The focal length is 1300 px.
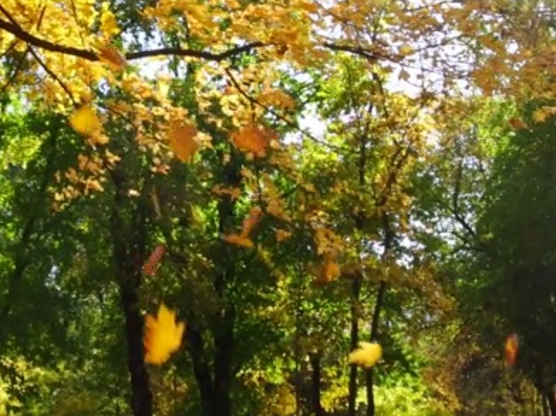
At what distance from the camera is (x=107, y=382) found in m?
29.7

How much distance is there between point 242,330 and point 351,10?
64.3 ft

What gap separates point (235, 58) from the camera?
922cm

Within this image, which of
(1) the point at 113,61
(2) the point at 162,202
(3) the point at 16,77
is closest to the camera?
(1) the point at 113,61

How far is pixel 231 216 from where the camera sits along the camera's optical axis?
25.3 meters

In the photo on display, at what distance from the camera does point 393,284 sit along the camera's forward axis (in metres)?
21.6

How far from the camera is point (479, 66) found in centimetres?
917

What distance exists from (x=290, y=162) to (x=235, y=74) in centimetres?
72

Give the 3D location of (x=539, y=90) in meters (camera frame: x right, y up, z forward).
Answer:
(1.94, 0.88, 9.75)

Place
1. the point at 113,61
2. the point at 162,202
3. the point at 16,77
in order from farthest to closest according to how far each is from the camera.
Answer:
the point at 162,202, the point at 16,77, the point at 113,61

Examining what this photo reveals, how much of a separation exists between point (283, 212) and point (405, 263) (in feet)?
53.5

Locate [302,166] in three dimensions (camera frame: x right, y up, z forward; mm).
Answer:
(426, 750, 23480)

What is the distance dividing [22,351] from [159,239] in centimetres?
367

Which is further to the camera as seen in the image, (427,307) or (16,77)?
(427,307)

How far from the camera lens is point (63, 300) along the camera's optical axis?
2576 centimetres

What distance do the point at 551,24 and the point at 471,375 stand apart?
13.1 m

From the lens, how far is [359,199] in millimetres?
21320

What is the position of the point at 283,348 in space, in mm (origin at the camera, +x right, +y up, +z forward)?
(98, -2836, 26409)

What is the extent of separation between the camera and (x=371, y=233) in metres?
22.9

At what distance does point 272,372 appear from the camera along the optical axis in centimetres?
2861

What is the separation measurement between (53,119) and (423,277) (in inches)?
299
